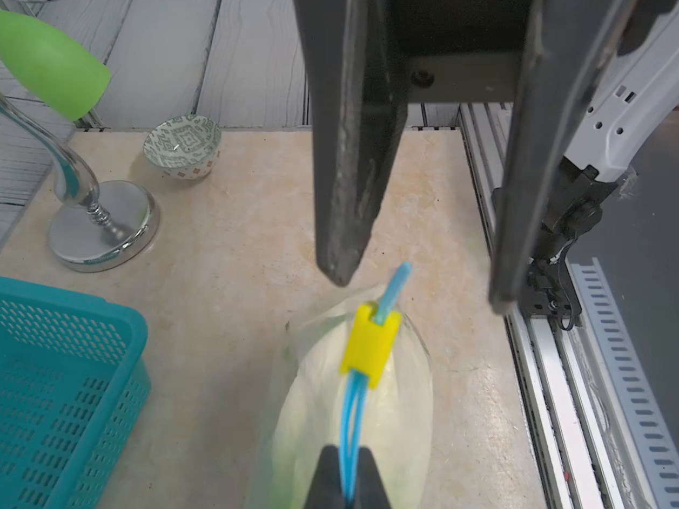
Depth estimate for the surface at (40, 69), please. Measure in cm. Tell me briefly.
The camera is separated from the surface at (40, 69) by 38.3 cm.
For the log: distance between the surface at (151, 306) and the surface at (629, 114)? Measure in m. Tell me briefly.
The distance of the surface at (151, 306) from the surface at (629, 114) is about 0.528 m.
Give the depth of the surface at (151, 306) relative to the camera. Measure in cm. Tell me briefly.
The surface at (151, 306) appears at a camera distance of 44.7 cm.
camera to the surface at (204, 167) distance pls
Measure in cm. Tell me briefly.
In camera coordinates, the surface at (204, 167) has a depth of 51.9 cm.
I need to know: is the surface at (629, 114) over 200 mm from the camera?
yes
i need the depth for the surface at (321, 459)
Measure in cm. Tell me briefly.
The surface at (321, 459) sits 8.6 cm from the camera.
